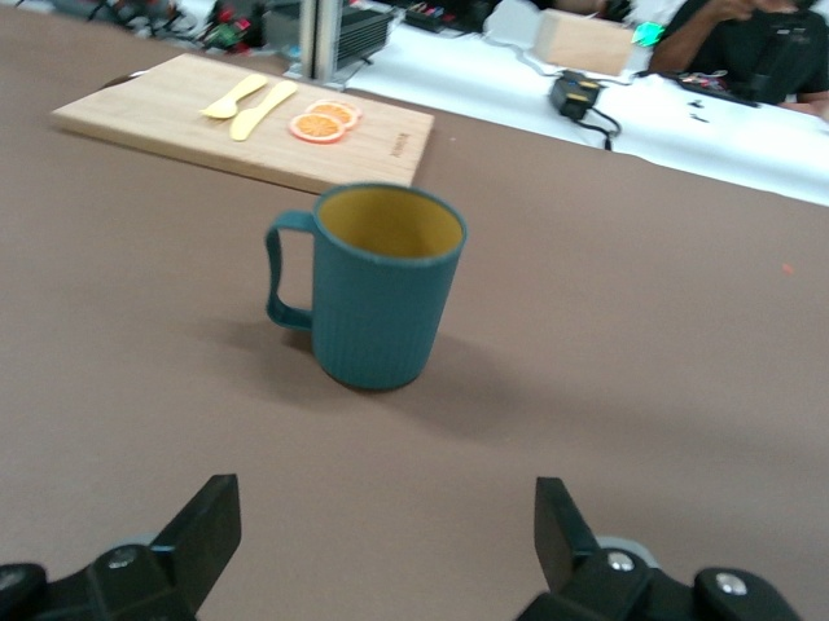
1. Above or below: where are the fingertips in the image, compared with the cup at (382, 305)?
below
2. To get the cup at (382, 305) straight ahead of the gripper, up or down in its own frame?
up
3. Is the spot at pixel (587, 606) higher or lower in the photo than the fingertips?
lower
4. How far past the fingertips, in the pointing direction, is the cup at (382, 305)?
approximately 98 mm
